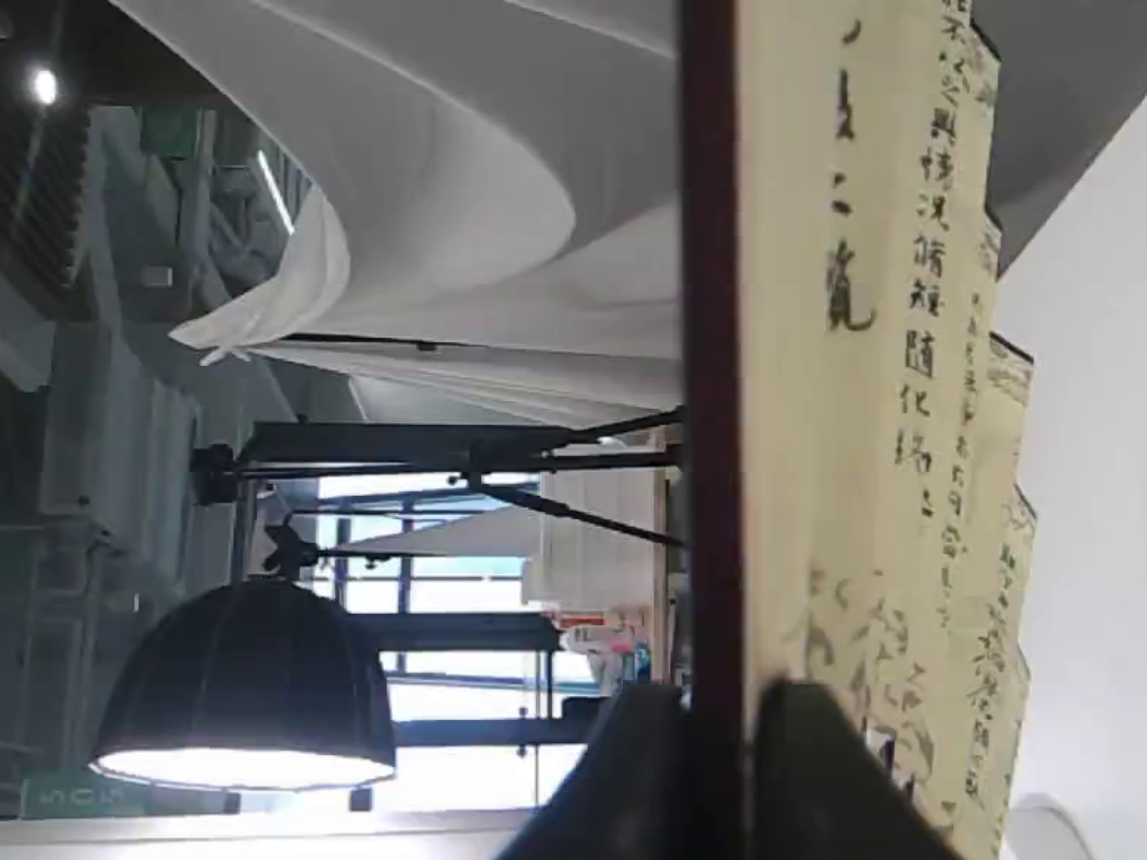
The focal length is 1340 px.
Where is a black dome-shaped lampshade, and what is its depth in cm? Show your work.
Position in the image: (250, 702)
Edge pixels: (115, 685), (384, 685)
Apparent span = 384 - 115 = 269 px
Actual span ~ 67.5 cm
Depth = focal length * actual span / apparent span = 1340 * 67.5 / 269 = 336.2 cm
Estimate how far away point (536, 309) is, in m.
2.425
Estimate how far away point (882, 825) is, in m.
0.089
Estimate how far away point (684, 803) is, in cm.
9.8
